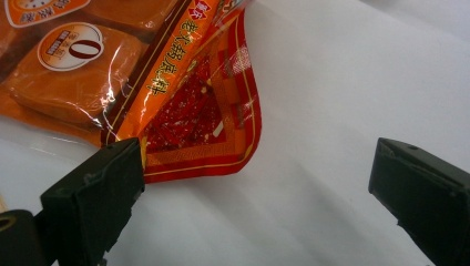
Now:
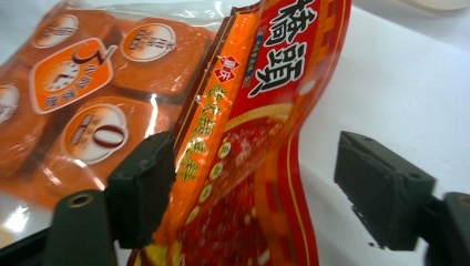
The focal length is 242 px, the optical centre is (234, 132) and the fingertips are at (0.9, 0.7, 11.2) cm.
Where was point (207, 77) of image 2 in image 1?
[181, 13]
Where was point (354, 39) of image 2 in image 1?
[310, 4]
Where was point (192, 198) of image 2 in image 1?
[161, 106]
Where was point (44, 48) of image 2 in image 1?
out of view
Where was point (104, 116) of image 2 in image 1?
[82, 33]
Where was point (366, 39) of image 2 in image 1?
[322, 5]
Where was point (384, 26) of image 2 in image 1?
out of view
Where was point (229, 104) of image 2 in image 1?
[199, 37]
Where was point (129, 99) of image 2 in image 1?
[105, 26]
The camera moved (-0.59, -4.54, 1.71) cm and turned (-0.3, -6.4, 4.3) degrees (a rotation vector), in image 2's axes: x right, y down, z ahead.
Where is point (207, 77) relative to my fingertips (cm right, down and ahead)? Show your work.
Same point in image 1: (181, 13)
Lens distortion: small
With the camera's turn undone = (181, 13) rotated by (0.3, 6.4, -4.3) degrees = (200, 17)
Disparity in y = 17 - 77 = -60 px
Pixels from centre = 17 - 132 = -115 px
Depth = (focal length * move down - pixels from centre * move ahead) / disparity = (242 * (-4.54) - (-115) * 1.71) / (-60) = (-1098.68 - (-196.65)) / (-60) = -902.03 / (-60) = 15.0 cm
Right of the camera = (x - centre x) * depth / focal length = (207 - 234) * 15.0 / 242 = -1.7 cm
Down from the camera = (y - centre y) * depth / focal length = (77 - 132) * 15.0 / 242 = -3.4 cm
Offset = (right, down, depth) - fingertips = (-1.7, -3.4, 15.0) - (0.9, 0.7, 11.2) = (-2.6, -4.1, 3.8) cm
Would closing now pinch that exact spot? no
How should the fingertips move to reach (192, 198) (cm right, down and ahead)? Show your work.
Same point in image 1: (161, 106)
Lens distortion: small
With the camera's turn undone = (161, 106) rotated by (0.3, 6.4, -4.3) degrees = (188, 110)
Disparity in y = 110 - 198 = -88 px
Pixels from centre = 110 - 132 = -22 px
Depth = (focal length * move down - pixels from centre * move ahead) / disparity = (242 * (-4.54) - (-22) * 1.71) / (-88) = (-1098.68 - (-37.62)) / (-88) = -1061.06 / (-88) = 12.1 cm
Right of the camera = (x - centre x) * depth / focal length = (192 - 234) * 12.1 / 242 = -2.1 cm
Down from the camera = (y - centre y) * depth / focal length = (198 - 132) * 12.1 / 242 = 3.3 cm
Offset = (right, down, depth) - fingertips = (-2.1, 3.3, 12.1) - (0.9, 0.7, 11.2) = (-3.0, 2.6, 0.9) cm
Would closing now pinch that exact spot? no
